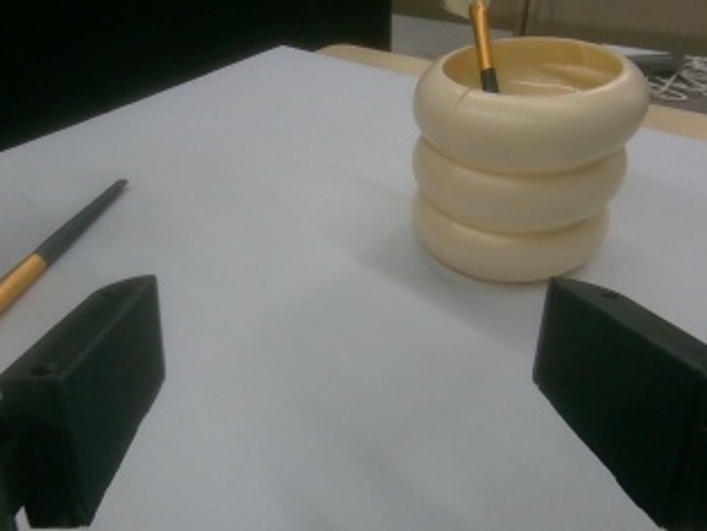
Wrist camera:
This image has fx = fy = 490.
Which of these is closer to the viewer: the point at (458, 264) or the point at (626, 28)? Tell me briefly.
Going with the point at (458, 264).
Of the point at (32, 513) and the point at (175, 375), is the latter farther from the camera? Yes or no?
yes
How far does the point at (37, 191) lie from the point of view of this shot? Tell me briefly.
It's about 0.383 metres away.
